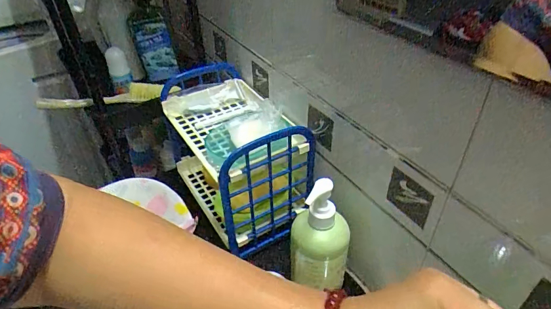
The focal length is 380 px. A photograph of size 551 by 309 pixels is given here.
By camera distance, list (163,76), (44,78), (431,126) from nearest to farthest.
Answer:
(431,126) < (163,76) < (44,78)

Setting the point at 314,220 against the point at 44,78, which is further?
the point at 44,78

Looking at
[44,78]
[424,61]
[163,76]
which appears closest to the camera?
[424,61]

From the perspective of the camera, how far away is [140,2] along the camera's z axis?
74.1 centimetres

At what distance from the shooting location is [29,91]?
944mm

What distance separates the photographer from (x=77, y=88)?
0.905 metres

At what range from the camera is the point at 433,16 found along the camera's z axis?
1.437 ft

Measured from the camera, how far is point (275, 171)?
481 mm

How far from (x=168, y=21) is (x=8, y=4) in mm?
529

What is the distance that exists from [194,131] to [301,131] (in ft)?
0.567

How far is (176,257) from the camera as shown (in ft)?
0.853

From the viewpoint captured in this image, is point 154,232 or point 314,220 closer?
point 154,232

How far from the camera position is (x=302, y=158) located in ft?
1.584

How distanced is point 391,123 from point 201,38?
1.327 feet

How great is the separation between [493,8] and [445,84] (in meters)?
0.113

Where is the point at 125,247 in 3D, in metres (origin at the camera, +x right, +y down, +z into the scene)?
(-0.103, 0.064, 0.259)

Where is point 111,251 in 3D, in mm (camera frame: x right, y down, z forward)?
(-113, 67, 259)

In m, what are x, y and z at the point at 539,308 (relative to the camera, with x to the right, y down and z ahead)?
(0.200, 0.117, 0.286)

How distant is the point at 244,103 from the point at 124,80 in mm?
251

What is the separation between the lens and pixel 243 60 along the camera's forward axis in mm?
727

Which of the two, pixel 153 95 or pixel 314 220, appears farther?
pixel 153 95

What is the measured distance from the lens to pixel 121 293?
0.262 meters

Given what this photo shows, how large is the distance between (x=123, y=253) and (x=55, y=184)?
0.076 meters
